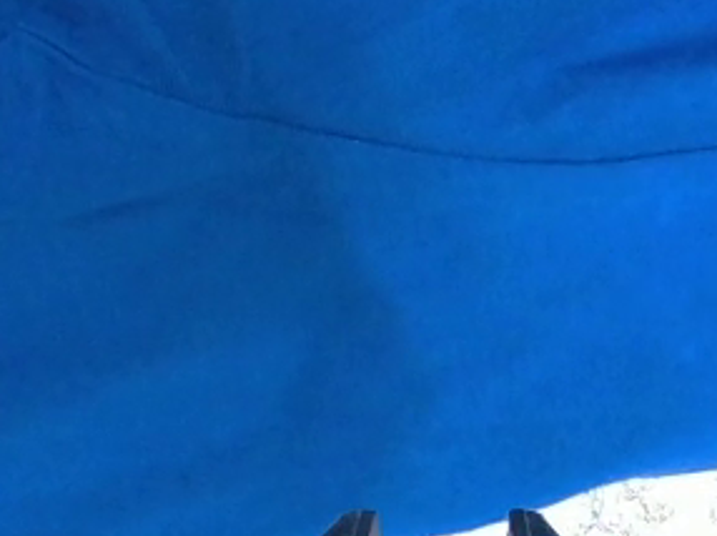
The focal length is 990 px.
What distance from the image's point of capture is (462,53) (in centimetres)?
16.6

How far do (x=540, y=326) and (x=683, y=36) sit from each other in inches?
2.29

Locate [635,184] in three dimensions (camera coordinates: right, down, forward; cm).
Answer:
(5.2, -1.6, 18.4)

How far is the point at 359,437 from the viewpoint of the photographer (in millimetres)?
189

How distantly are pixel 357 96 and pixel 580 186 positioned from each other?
0.148 ft

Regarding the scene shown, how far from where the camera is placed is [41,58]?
15.4 cm

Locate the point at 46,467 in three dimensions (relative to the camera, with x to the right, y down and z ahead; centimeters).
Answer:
(-5.7, 3.7, 18.1)

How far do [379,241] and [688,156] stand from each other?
2.42 inches

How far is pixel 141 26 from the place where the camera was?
5.90 inches

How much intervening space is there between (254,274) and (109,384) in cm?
3.3

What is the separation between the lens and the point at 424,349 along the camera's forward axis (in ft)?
0.609

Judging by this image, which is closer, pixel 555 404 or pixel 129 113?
pixel 129 113

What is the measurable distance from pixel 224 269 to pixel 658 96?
0.082 meters

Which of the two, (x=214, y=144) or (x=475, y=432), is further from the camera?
(x=475, y=432)

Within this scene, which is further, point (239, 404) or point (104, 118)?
point (239, 404)

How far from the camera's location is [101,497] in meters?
0.184

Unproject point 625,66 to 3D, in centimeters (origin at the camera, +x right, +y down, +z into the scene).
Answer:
(4.7, -3.5, 17.3)

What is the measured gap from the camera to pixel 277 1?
0.157 m

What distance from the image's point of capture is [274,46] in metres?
0.159

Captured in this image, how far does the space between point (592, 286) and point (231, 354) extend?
0.229 feet

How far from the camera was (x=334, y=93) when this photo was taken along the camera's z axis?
0.164 metres
